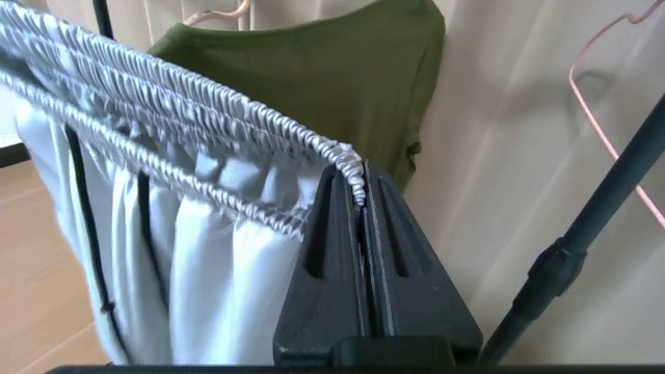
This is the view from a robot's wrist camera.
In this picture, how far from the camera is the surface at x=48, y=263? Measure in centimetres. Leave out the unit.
109.4
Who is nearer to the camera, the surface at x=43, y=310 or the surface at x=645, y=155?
surface at x=645, y=155
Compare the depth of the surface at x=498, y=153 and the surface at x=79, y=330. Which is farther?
surface at x=79, y=330
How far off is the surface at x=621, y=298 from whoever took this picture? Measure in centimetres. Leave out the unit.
49.0
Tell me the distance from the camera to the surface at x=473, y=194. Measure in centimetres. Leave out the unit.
52.8
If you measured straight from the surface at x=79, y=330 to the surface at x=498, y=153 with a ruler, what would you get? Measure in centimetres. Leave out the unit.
114.9
